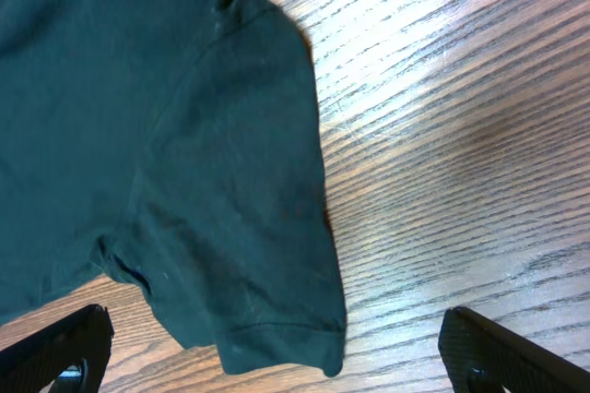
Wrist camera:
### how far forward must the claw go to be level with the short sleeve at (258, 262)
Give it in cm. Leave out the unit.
8.3

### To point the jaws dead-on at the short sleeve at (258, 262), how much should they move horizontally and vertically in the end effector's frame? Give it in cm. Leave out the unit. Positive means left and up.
(+0.9, -3.8)

